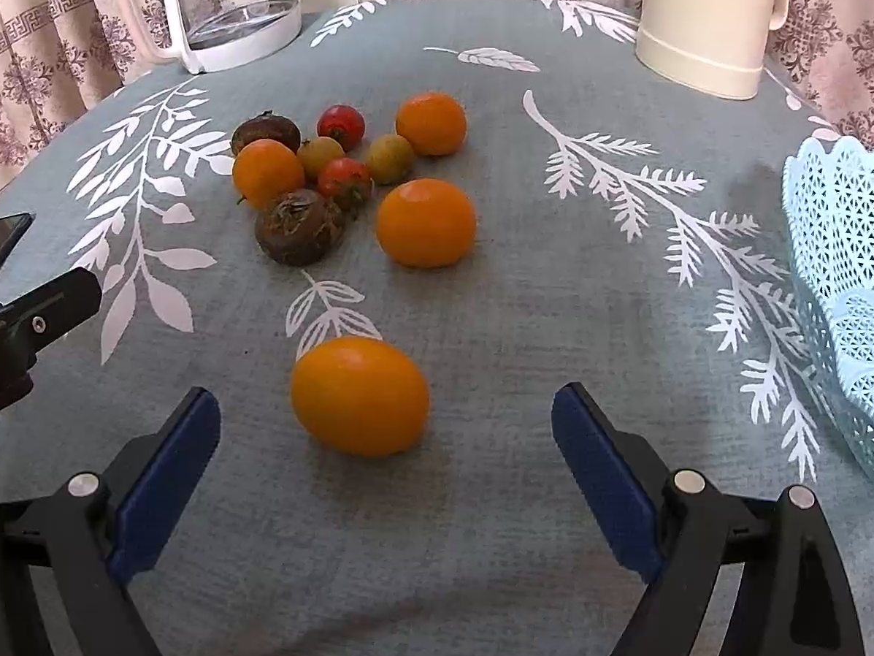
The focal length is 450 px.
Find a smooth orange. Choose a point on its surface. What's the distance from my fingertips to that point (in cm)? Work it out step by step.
Where the fingertips would meet: at (389, 388), depth ≈ 12.9 cm
Smooth orange: at (359, 394), depth ≈ 12.3 cm
Ahead = object depth - fingertip depth = 12.3 - 12.9 = -0.6 cm
Right of the fingertips ≈ -0.8 cm
Down from the fingertips ≈ 0.0 cm
Total distance = √(ahead² + right² + down²) = √((-0.6)² + (-0.8)² + 0.0²) = 1.0 cm
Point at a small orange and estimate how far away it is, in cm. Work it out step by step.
Position in the image: (424, 216)
Edge pixels: (376, 222), (475, 222)
Size in pixels = 475 - 376 = 99 px
Real size ≈ 4.1 cm
Distance = focal length × real size / size in pixels = 450 × 4.1 / 99 = 18.6 cm
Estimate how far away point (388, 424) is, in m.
0.123
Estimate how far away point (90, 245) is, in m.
0.248
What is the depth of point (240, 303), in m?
0.194
